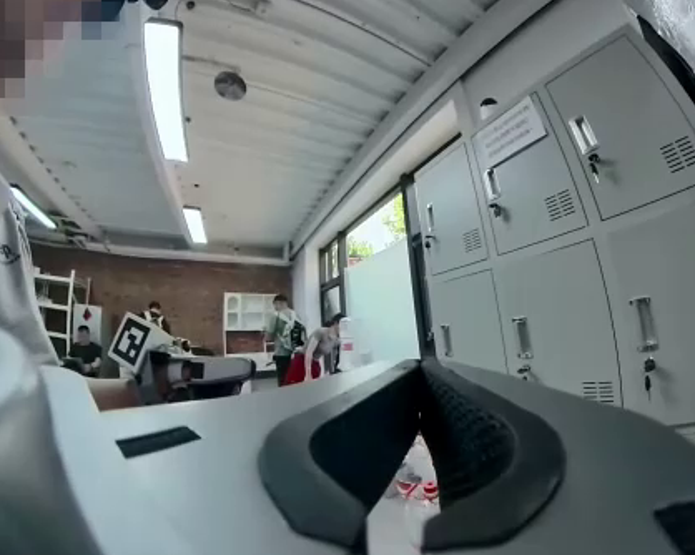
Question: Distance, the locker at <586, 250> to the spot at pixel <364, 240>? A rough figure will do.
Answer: Roughly 2.9 m

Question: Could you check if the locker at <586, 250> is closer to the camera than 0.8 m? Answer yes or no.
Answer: Yes

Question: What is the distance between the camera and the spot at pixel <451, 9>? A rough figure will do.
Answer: Roughly 0.9 m

